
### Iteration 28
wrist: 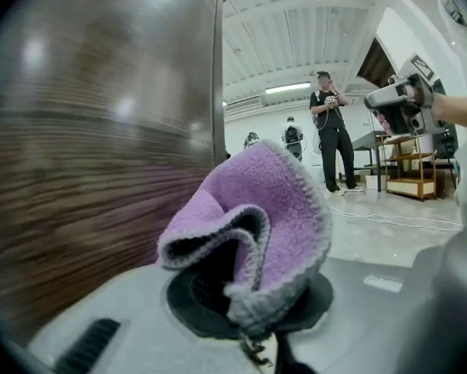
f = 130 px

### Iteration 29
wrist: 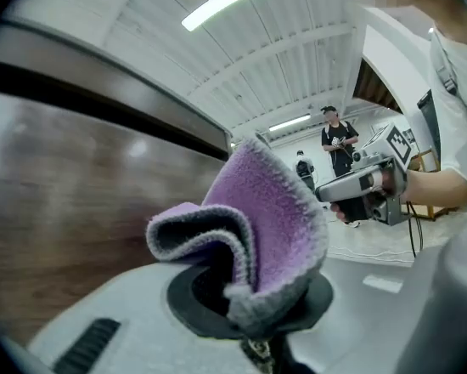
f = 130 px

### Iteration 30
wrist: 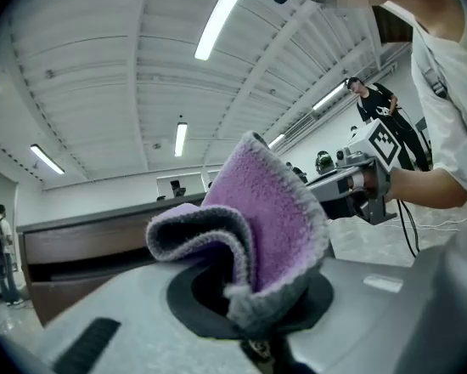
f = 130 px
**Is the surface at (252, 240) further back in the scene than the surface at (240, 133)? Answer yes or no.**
No

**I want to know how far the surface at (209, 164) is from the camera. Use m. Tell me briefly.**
Around 4.87 meters.

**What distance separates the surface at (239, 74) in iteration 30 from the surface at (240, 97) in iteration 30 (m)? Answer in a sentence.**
It comes to 0.46 meters.

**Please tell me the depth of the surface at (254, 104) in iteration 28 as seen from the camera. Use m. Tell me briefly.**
Somewhere near 3.71 meters.

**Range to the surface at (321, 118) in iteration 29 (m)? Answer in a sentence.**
The camera is 3.25 meters from the surface at (321, 118) in iteration 29.

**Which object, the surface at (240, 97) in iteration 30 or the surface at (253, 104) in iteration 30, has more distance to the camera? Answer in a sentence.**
The surface at (253, 104) in iteration 30, it's more distant.

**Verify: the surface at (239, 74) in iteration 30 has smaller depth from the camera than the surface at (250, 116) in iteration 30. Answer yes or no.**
Yes

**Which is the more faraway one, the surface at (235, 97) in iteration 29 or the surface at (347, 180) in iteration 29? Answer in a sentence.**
The surface at (235, 97) in iteration 29 is the farther one.

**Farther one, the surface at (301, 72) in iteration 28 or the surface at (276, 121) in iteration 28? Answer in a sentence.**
The surface at (276, 121) in iteration 28 is further.

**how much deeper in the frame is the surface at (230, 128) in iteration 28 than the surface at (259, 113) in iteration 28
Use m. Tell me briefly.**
0.64 meters.

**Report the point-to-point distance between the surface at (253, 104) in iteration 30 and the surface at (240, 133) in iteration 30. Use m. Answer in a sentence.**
The distance is about 1.15 meters.

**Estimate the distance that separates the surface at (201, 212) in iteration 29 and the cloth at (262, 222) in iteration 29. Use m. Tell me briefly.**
0.04 meters

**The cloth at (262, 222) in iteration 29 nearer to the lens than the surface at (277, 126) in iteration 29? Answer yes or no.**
Yes

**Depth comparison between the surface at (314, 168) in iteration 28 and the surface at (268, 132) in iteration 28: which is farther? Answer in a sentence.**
The farther one is the surface at (268, 132) in iteration 28.

